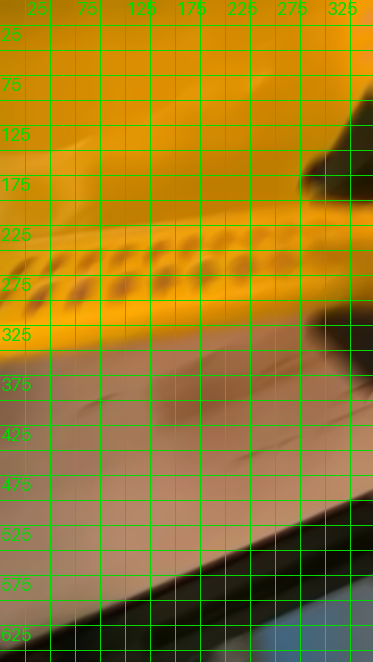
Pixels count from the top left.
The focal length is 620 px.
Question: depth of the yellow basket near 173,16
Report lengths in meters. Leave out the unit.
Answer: 0.136

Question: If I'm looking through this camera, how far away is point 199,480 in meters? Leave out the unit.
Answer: 0.156

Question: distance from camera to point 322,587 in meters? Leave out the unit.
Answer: 0.162

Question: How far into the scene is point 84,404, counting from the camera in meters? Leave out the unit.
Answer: 0.150

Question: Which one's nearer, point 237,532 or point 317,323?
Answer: point 317,323

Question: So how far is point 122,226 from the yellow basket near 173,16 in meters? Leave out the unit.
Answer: 0.049

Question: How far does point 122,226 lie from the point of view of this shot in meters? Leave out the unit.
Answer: 0.142

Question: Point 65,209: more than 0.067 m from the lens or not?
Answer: Yep

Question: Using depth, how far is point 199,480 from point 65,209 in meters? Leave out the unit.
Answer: 0.074

